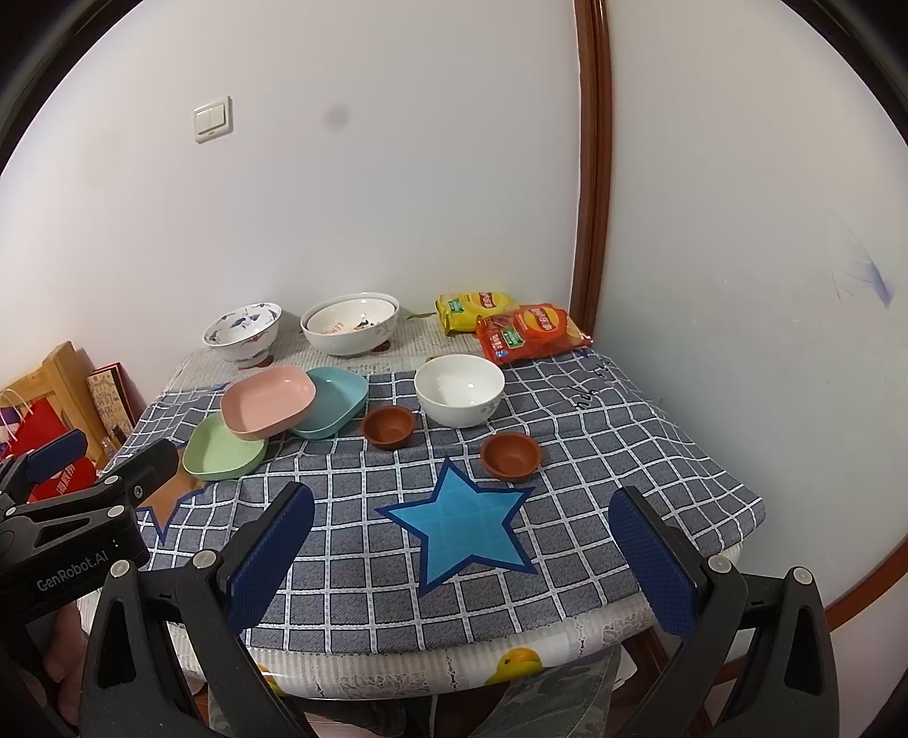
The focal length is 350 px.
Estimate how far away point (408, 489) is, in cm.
39.3
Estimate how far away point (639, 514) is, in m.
0.09
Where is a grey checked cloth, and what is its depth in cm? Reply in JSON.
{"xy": [348, 592], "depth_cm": 28.4}
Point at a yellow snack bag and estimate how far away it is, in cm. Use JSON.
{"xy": [458, 311], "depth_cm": 67.3}
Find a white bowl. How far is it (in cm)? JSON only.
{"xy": [458, 388], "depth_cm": 51.8}
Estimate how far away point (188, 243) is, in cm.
55.5
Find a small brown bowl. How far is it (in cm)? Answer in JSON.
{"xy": [512, 457], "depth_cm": 42.2}
